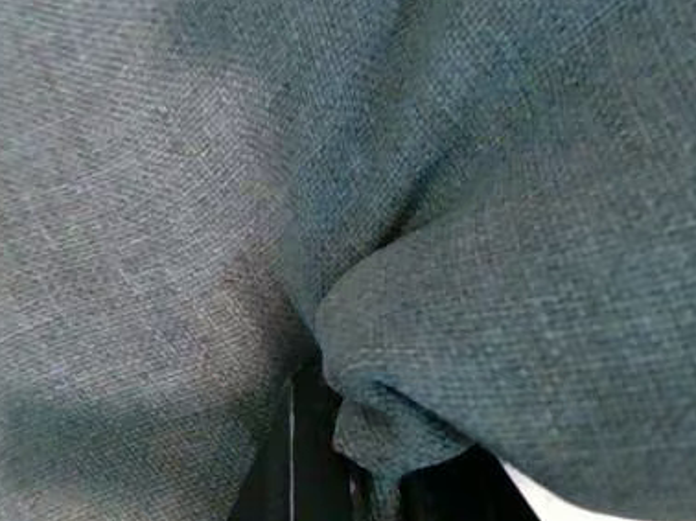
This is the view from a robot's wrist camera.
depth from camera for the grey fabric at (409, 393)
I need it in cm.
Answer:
Approximately 7.0 centimeters.
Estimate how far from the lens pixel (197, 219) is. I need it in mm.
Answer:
Approximately 98 millimeters.
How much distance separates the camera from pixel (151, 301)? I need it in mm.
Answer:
Approximately 99 millimeters.
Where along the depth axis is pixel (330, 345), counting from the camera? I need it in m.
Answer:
Approximately 0.076 meters.
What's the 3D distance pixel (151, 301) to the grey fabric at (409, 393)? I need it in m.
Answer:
Approximately 0.044 meters.
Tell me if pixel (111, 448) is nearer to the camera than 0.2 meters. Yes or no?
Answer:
Yes.
